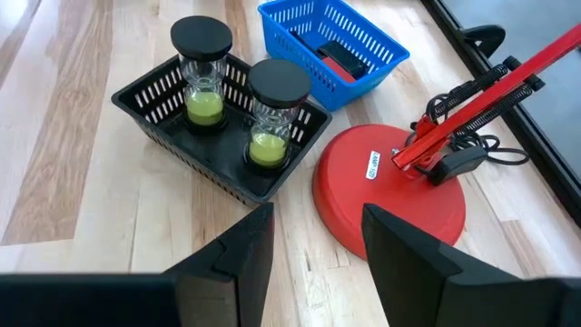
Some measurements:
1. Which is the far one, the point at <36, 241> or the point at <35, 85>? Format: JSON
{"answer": "point at <35, 85>"}
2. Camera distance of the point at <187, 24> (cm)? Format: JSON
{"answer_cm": 23.1}
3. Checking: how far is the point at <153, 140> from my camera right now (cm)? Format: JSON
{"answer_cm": 28.5}
